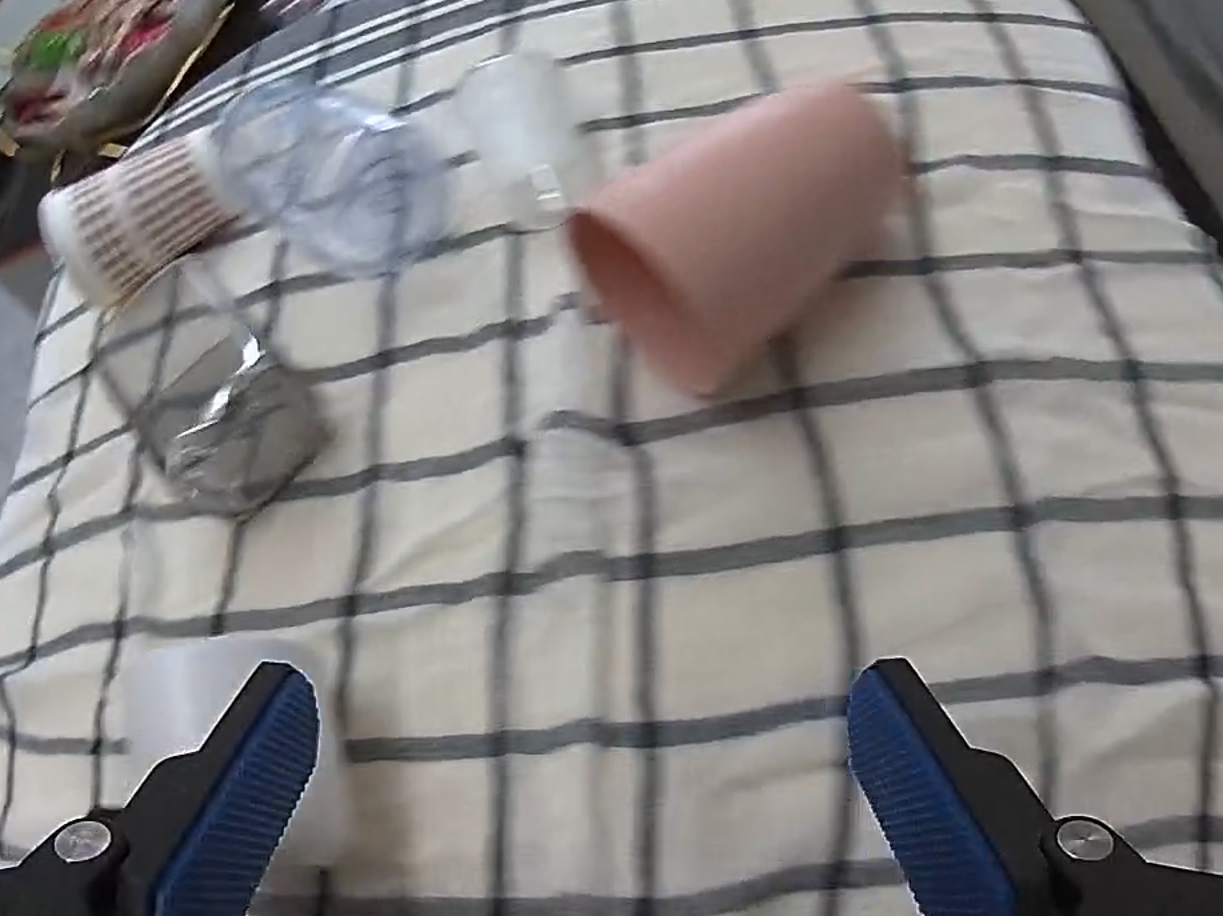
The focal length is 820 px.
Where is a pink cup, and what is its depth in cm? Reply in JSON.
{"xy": [706, 246], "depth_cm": 22.2}
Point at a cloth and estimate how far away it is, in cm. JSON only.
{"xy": [595, 607], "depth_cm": 24.6}
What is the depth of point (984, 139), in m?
0.291
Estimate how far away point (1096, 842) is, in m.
0.068
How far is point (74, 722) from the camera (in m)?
0.278
